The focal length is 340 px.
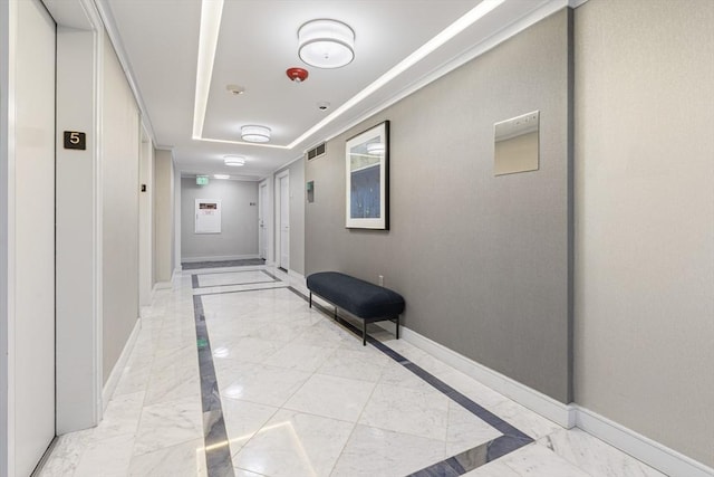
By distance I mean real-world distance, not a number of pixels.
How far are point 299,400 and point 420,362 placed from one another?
3.70 ft

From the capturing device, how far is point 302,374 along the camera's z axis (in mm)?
2686

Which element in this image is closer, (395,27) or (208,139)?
(395,27)

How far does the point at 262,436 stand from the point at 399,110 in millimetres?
3047

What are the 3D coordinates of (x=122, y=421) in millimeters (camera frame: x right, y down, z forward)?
(-1387, 1081, 2023)

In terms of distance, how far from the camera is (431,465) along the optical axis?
5.49 feet

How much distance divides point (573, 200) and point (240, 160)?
623 centimetres

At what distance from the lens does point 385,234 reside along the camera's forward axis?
3.83 metres

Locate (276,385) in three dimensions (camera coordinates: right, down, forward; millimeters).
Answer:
(-589, 1072, 2492)

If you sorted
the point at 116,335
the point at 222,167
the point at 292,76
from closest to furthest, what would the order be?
the point at 116,335, the point at 292,76, the point at 222,167

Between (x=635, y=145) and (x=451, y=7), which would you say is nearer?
(x=635, y=145)

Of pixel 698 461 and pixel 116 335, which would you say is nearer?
pixel 698 461

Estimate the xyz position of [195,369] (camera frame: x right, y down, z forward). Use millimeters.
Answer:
(-1303, 1055, 2768)

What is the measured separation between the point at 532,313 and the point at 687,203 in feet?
3.18

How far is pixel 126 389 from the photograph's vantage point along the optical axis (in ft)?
7.95

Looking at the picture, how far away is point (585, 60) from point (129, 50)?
311 cm

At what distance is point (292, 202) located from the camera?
723 centimetres

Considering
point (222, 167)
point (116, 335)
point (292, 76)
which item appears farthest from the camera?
point (222, 167)

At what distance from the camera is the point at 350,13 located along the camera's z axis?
2.20 metres

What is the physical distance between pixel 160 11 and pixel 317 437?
271cm

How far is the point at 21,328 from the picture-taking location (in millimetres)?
1455

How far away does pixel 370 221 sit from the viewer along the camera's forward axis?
404 cm

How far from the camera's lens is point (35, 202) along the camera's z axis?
1.60 meters
